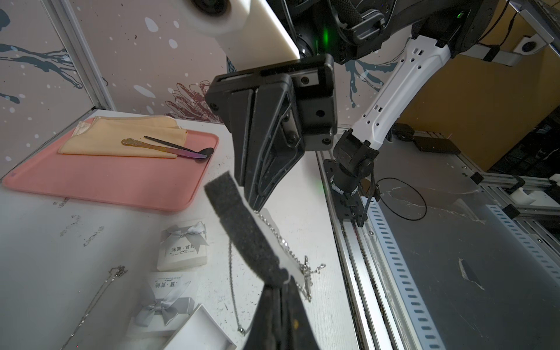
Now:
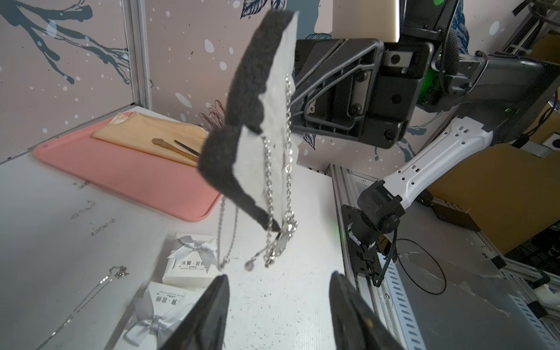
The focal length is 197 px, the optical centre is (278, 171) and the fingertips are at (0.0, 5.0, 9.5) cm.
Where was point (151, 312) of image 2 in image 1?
[153, 297]
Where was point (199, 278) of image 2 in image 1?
[191, 259]
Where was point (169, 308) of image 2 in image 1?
[169, 290]
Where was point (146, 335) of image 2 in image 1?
[152, 316]
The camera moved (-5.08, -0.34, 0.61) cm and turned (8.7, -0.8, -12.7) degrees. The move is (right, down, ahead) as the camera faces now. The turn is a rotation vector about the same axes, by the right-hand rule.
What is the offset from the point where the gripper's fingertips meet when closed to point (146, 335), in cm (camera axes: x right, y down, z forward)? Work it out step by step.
Same point in image 1: (152, 316)
Lens distortion: small, but non-square pixels can throw off triangulation
Depth ≈ 23.9 cm
Right of the camera ≈ -16.1 cm
Down from the camera ≈ 18.8 cm
From the fingertips = (right, down, depth) - fingertips = (-16.1, 18.8, 23.9) - (0.0, 5.0, 9.5) = (-16.1, 13.8, 14.4) cm
Between the fingers? no
